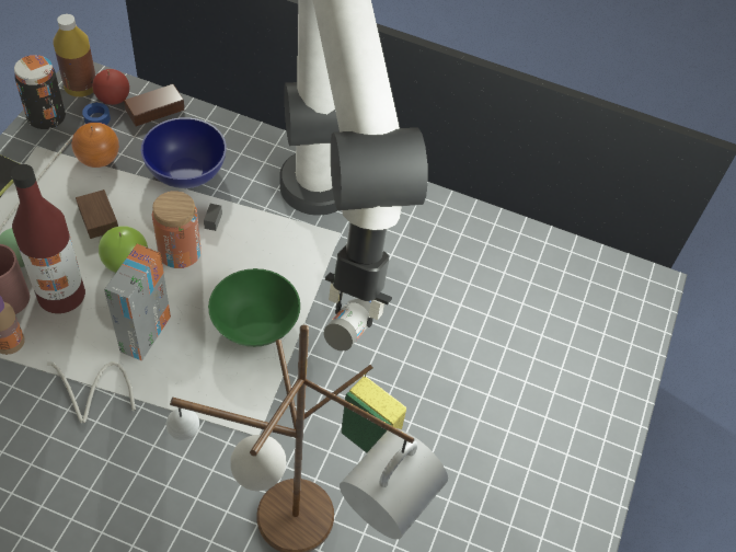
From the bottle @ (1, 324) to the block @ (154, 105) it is 0.6 metres.
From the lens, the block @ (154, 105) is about 1.8 metres away.
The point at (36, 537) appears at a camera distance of 1.4 metres.
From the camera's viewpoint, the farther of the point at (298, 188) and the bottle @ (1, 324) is the point at (298, 188).
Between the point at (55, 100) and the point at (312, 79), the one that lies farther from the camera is the point at (55, 100).
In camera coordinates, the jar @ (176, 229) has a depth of 1.5 metres.
